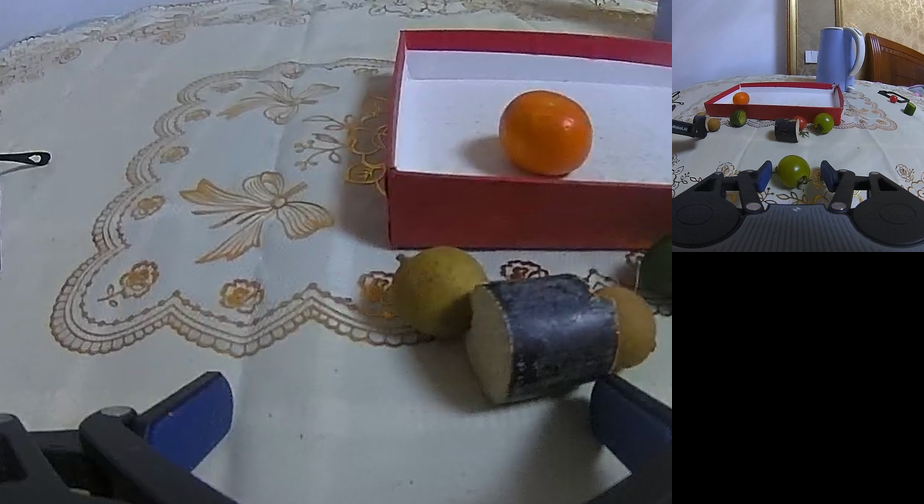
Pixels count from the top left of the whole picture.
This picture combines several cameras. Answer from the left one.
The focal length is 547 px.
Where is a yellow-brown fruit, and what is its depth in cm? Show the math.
Position in the image: (436, 289)
Edge pixels: (418, 332), (451, 247)
Size in the image = √((451 − 418)² + (332 − 247)²) = 91 px
True size ≈ 2.8 cm
Distance from the camera = focal length × true size / size in the image = 547 × 2.8 / 91 = 16.8 cm
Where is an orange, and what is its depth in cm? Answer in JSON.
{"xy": [545, 133], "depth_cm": 23.4}
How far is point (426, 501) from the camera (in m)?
0.128
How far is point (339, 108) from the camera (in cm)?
31.3
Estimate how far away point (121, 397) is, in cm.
15.0
